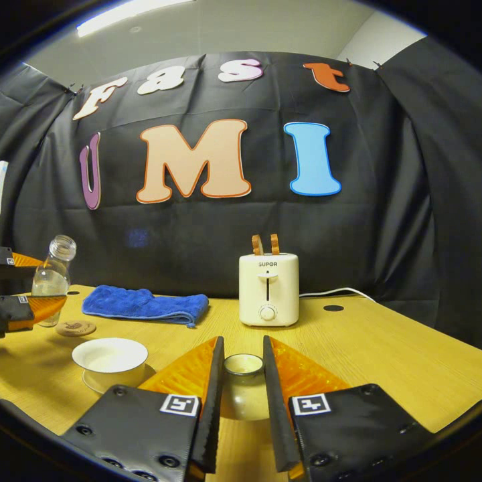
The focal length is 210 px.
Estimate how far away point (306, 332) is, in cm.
39.0
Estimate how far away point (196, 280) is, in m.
0.699
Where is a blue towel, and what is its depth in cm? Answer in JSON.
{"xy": [113, 302], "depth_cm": 48.2}
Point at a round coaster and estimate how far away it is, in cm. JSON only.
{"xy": [80, 329], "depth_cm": 31.2}
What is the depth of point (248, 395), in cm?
9.4
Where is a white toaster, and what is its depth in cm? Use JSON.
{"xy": [268, 270], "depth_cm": 42.2}
